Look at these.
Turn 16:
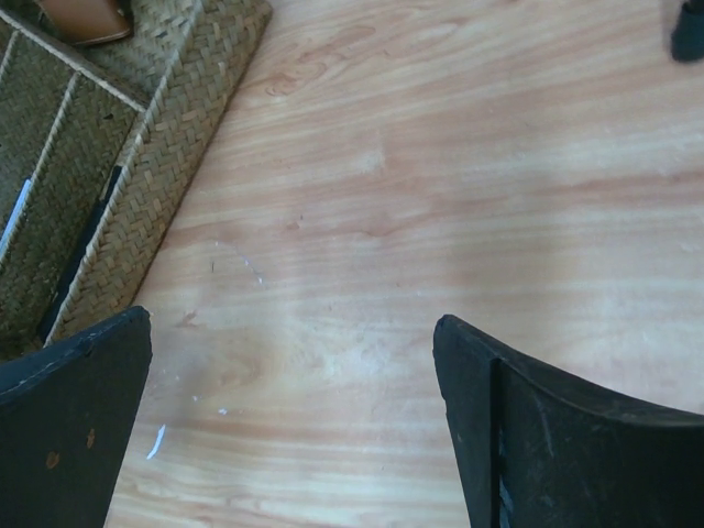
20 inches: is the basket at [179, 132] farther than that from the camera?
No

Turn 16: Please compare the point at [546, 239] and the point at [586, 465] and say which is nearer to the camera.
The point at [586, 465]

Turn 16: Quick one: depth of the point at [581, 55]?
About 10.0 inches

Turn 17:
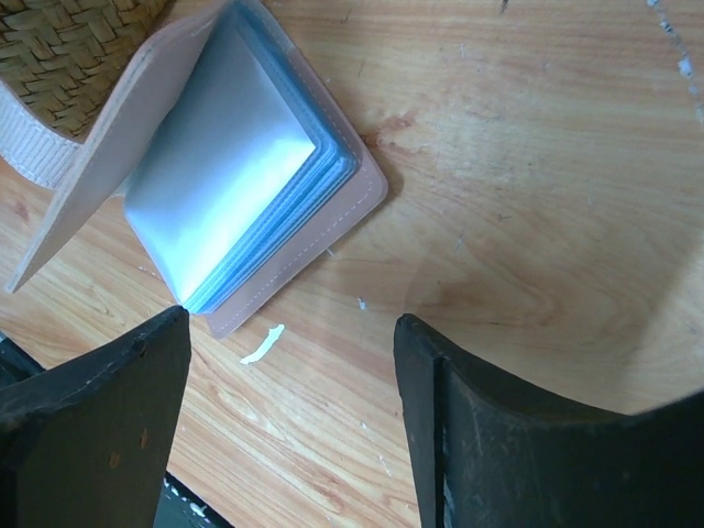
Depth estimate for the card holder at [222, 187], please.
About 6.4 inches

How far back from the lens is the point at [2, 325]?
About 13.6 inches

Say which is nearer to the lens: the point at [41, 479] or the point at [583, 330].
The point at [41, 479]

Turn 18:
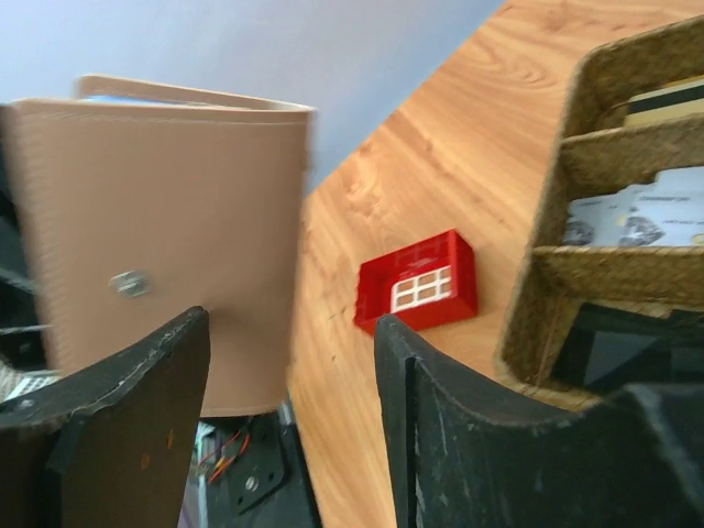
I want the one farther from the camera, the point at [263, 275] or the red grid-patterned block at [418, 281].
The red grid-patterned block at [418, 281]

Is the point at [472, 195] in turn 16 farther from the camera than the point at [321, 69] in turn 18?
No

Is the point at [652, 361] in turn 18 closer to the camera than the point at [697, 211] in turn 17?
No

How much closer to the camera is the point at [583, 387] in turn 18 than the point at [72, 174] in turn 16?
2.2 inches

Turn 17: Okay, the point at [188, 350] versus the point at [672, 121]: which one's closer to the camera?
The point at [672, 121]

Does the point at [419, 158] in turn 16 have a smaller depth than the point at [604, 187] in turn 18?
Yes

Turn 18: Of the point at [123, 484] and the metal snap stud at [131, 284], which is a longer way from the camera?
The metal snap stud at [131, 284]

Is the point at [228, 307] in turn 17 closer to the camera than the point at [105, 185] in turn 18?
No

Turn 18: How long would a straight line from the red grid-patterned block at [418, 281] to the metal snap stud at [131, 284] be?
About 12.4 inches

